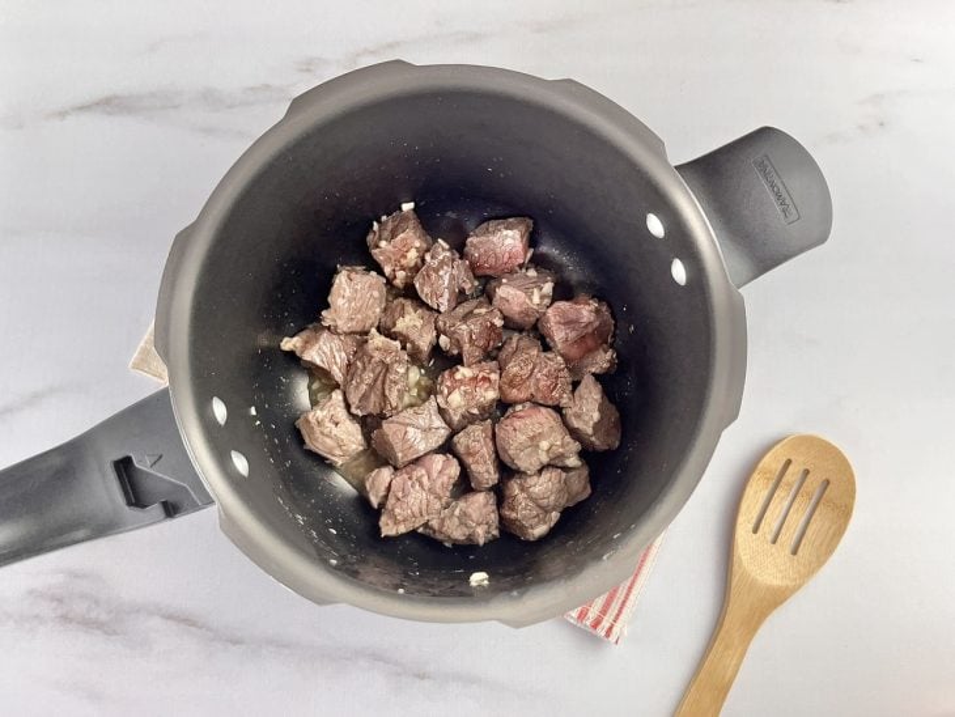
The width of the black handle grip near <762, 200> is 5.4 centimetres.
To grasp the chunk of seared meat near <534, 440>, the gripper must open about 4.0 centimetres.
Out of the wooden slotted spoon and the black handle grip near <762, 200>, closest to the camera is the black handle grip.
The camera sees the chunk of seared meat near <534, 440> at a depth of 54.7 centimetres.
